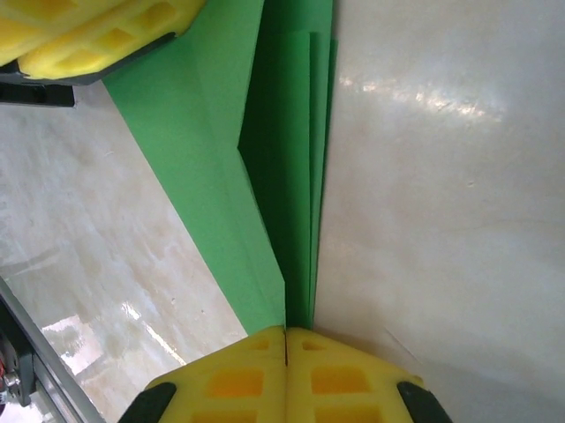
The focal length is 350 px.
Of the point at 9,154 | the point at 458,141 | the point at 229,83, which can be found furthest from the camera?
the point at 9,154

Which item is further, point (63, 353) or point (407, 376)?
point (63, 353)

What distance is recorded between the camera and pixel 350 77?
0.231 ft

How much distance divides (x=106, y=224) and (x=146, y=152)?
51mm

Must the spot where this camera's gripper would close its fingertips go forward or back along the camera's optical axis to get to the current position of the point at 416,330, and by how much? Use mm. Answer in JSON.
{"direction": "back", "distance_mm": 21}

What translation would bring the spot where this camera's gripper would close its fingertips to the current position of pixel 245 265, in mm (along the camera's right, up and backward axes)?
(-11, 21, -6)

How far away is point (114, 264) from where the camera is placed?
154 millimetres

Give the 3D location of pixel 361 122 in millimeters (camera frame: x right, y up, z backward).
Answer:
(16, 19, -71)

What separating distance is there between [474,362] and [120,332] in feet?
0.50

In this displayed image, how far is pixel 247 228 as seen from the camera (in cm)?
9.4

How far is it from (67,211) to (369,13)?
0.556 ft

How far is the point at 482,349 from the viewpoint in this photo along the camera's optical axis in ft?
0.21

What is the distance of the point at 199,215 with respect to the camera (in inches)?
4.23

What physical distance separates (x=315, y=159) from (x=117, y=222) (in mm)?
102

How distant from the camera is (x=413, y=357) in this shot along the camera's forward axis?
74 mm

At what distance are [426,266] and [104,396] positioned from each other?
0.20 meters

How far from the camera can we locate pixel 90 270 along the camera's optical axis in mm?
171

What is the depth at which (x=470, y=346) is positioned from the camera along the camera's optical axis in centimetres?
6.7

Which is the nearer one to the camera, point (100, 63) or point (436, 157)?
point (436, 157)

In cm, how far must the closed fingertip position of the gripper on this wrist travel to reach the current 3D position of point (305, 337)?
1.3

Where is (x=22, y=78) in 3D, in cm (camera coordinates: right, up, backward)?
(-6.2, 3.2, -8.2)

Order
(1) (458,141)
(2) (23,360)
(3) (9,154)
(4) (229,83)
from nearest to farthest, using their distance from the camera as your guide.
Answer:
(1) (458,141) → (4) (229,83) → (3) (9,154) → (2) (23,360)

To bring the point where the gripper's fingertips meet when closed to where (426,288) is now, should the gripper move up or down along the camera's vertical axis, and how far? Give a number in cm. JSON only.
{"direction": "up", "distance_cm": 2.1}

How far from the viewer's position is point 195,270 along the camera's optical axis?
0.12 metres

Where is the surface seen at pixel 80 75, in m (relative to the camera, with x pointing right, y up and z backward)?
(-0.052, 0.036, -0.089)

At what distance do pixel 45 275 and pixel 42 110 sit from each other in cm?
10.7

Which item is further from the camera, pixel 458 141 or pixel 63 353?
pixel 63 353
